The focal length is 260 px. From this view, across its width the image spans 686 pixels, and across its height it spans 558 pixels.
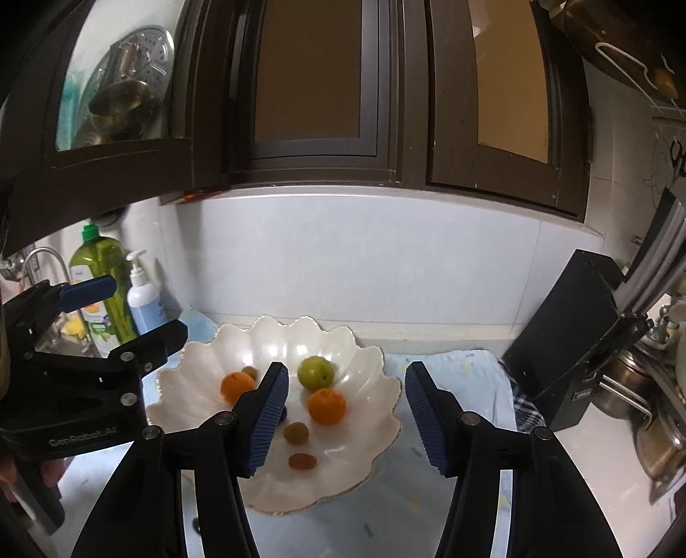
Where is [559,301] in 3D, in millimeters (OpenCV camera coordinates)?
(270, 8, 256)

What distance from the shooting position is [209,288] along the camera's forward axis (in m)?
0.388

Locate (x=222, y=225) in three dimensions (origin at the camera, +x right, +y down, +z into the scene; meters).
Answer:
(-0.179, -0.101, 0.341)

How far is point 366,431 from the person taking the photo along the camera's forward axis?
0.258m

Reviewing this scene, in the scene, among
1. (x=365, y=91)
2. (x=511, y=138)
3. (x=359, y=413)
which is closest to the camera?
(x=359, y=413)

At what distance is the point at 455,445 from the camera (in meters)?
0.062

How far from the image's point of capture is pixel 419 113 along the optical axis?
319 millimetres

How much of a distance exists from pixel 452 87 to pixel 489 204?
7.80 inches

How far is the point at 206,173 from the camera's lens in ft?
1.029

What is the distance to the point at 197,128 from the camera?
269 mm

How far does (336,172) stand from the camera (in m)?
0.426

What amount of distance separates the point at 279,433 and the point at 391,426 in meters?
0.135

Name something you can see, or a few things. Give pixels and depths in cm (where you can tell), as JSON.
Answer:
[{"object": "green plum", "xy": [316, 372], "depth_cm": 32.1}, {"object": "white scalloped bowl", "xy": [193, 399], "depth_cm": 28.0}, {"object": "black knife block", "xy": [575, 335]}, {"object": "sink tap", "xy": [47, 250]}]

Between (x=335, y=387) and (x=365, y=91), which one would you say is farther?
(x=365, y=91)

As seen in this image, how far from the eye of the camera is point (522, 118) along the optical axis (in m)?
0.306

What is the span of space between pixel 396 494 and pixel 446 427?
21.7cm

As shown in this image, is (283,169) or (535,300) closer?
(535,300)

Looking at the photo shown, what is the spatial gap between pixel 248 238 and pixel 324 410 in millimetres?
250
